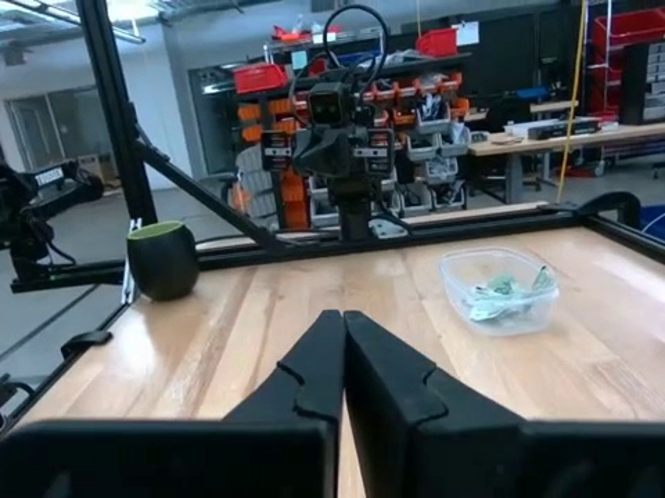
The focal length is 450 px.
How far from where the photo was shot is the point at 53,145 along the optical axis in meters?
5.125

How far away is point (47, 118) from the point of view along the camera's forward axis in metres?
5.054

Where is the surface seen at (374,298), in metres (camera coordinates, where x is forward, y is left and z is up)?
(0.587, -0.053, -0.064)

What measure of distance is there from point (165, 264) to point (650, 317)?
577 mm

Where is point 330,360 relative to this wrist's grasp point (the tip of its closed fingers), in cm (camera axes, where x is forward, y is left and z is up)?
(-3.3, 0.2, 0.0)

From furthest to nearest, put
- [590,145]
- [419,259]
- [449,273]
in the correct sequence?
[590,145]
[419,259]
[449,273]

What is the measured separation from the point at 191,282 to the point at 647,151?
501.0cm

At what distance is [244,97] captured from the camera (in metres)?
2.521

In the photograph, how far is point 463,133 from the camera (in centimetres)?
223.9

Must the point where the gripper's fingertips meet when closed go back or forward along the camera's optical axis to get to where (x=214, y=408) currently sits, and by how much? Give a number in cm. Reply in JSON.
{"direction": "forward", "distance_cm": 28.6}

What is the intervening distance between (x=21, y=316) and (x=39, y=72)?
3.451m

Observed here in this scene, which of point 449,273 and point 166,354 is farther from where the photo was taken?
point 449,273

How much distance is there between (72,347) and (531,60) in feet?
16.286

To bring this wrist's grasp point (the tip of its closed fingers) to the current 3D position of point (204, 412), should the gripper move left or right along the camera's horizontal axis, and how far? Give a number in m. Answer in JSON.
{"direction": "left", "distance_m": 0.117}

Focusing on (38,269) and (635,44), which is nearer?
(38,269)

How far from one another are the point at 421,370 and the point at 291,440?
4.4 centimetres

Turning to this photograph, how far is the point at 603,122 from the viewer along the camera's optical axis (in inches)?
96.13

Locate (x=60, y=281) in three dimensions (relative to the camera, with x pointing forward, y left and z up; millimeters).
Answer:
(770, 493, -59)

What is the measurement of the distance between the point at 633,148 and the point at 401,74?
3.327m

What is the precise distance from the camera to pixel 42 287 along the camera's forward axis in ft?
2.520

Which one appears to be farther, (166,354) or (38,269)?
(38,269)

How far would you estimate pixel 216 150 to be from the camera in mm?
5425

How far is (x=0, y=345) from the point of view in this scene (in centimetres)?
246.7

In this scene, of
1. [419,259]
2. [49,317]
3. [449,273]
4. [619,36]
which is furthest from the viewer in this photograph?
[619,36]

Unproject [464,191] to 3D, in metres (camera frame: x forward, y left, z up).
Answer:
(2.370, -0.674, 0.296)

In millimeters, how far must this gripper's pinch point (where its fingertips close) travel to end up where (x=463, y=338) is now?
390

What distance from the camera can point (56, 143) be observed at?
201.83 inches
